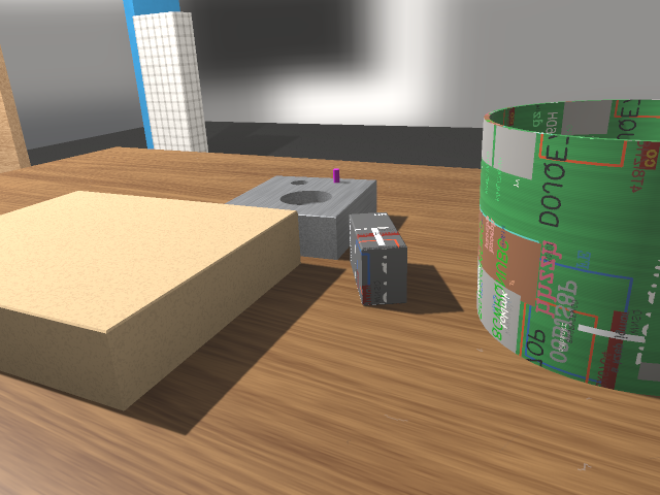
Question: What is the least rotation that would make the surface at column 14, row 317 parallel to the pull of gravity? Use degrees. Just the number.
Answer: 0

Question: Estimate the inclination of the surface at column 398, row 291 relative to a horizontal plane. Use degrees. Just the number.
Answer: 90

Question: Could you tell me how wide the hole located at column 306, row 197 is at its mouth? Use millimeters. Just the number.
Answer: 41

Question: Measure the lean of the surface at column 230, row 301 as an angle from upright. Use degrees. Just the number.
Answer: 0

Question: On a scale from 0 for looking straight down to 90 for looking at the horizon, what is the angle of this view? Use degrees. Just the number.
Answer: 69

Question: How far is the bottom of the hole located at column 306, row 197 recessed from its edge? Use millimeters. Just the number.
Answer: 10

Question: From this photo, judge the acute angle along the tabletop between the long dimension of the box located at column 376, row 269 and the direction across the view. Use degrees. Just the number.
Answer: 86

